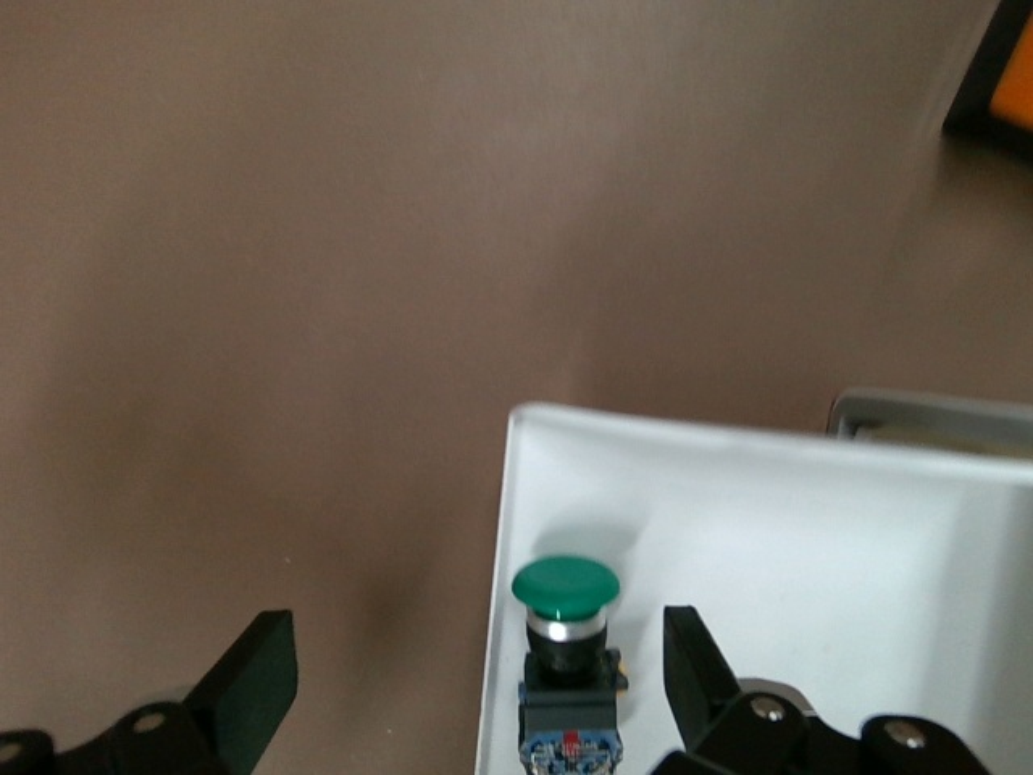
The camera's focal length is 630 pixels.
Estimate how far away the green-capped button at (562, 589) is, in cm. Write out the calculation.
Real size ≈ 4.3 cm
Endpoints: (512, 589), (618, 589)
Size in pixels = 618 - 512 = 106 px
Distance = focal length · real size / size in pixels = 630 · 4.3 / 106 = 25.6 cm
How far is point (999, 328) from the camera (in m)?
0.309
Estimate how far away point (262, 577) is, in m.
0.324
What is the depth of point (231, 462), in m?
0.319
